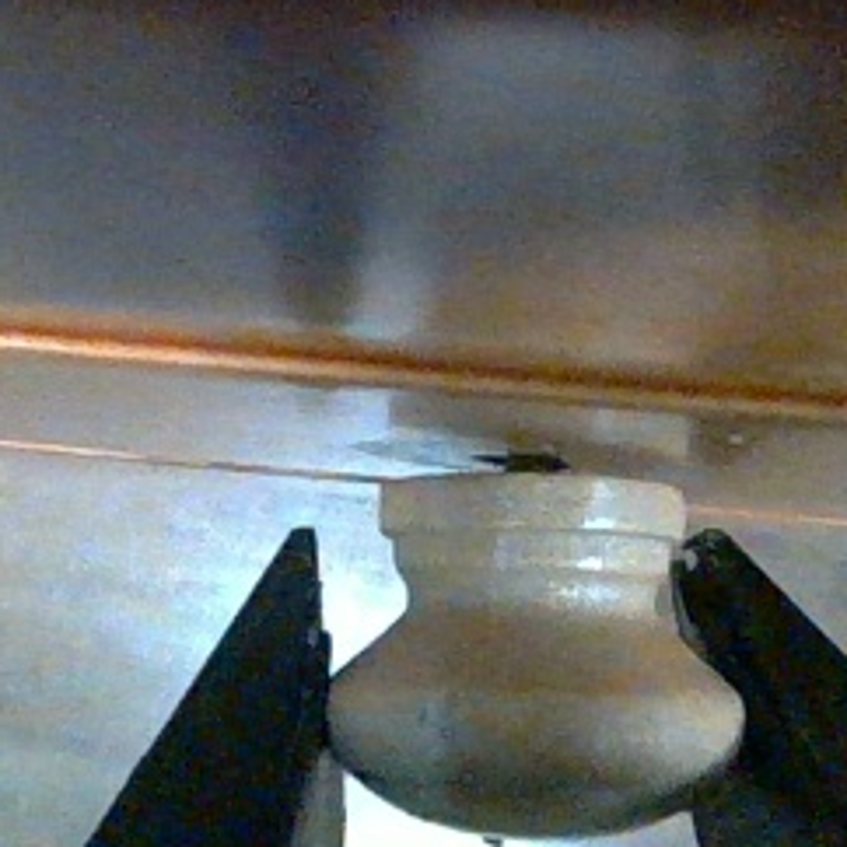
Question: Does the round wooden knob measure wider than 0.8 cm across? Yes or no?
Answer: yes

